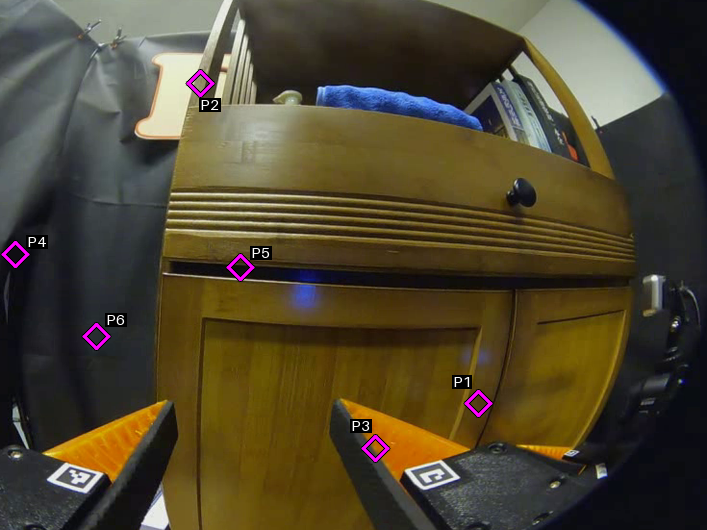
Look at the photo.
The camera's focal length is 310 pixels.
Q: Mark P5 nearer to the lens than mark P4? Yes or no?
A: yes
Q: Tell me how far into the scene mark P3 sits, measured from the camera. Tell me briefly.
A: It's 10.2 centimetres away.
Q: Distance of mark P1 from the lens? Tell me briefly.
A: Depth: 23.1 centimetres.
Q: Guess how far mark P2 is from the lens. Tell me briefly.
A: Somewhere near 21.7 centimetres.
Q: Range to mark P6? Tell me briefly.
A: It's 41.1 centimetres away.
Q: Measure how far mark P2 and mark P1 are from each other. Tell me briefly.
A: Close to 41.3 centimetres.
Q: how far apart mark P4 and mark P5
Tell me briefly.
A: Best guess: 42.4 centimetres.
